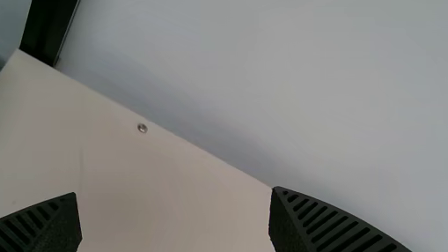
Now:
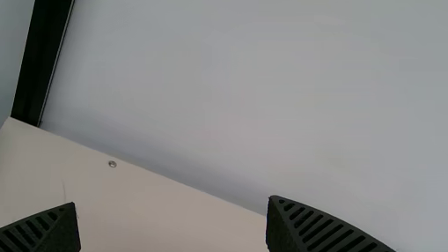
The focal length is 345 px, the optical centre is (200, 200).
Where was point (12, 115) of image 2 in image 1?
[22, 48]
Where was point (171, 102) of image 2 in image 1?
[226, 60]
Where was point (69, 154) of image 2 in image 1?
[91, 111]
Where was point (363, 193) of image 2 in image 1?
[421, 200]
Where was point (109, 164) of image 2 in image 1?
[138, 128]
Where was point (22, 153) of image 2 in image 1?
[31, 104]
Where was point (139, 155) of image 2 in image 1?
[173, 117]
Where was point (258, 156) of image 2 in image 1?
[314, 141]
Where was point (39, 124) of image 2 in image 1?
[55, 62]
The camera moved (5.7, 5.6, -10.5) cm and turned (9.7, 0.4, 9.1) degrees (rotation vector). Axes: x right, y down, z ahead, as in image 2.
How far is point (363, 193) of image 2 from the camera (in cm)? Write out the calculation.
In image 1: (421, 200)
Lens distortion: small
With the camera's turn undone = (421, 200) rotated by (-9.7, -0.4, -9.1) degrees = (421, 223)
Parallax in x = 421 - 363 = 58 px
Pixels from centre = 421 - 200 = 221 px
Depth = (focal length × move right - pixels from centre × move ahead) / parallax = (345 × 5.7 - 221 × (-10.5)) / 58 = (1966.5 - (-2320.5)) / 58 = 4287 / 58 = 73.9 cm
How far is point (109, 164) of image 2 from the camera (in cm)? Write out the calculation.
In image 1: (138, 128)
Lens distortion: small
With the camera's turn undone = (138, 128) rotated by (-9.7, -0.4, -9.1) degrees = (131, 198)
Parallax in y = 198 - 164 = 34 px
Pixels from centre = 198 - 200 = -2 px
Depth = (focal length × move down - pixels from centre × move ahead) / parallax = (345 × 5.6 - (-2) × (-10.5)) / 34 = (1932 - 21) / 34 = 1911 / 34 = 56.2 cm
